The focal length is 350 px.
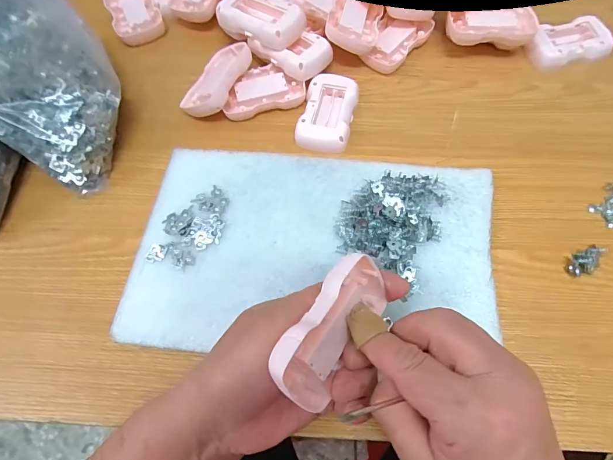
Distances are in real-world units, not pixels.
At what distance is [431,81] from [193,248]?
30.5cm

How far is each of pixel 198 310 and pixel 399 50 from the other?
0.339 meters

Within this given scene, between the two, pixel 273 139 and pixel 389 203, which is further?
pixel 273 139

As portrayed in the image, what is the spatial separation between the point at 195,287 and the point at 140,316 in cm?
4.8

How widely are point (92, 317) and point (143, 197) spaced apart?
0.115 m

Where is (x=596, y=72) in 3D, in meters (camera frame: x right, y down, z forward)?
(0.311, -0.168, 0.361)

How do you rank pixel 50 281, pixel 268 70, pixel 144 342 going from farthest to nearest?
pixel 268 70 > pixel 50 281 > pixel 144 342

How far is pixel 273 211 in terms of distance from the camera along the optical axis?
322 millimetres

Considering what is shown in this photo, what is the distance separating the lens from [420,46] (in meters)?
0.402

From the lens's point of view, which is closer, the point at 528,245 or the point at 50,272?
the point at 528,245

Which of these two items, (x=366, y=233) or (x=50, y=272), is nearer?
(x=366, y=233)

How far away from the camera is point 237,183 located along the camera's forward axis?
1.101 feet

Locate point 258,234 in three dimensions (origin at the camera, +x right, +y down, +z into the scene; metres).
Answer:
(-0.041, 0.005, 0.312)

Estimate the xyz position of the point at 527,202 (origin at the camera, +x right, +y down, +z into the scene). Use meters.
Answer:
(0.207, -0.025, 0.314)

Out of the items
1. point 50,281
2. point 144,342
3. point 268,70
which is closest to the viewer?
point 144,342

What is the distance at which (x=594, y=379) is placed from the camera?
0.825ft

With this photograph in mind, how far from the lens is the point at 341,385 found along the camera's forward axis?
0.639ft

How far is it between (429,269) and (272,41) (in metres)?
0.272

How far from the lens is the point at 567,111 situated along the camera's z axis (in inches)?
13.61

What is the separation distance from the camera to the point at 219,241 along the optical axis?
0.313 metres

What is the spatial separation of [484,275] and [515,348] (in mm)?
61

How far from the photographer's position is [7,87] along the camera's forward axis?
0.324 meters

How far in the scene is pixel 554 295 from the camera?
27.7 cm
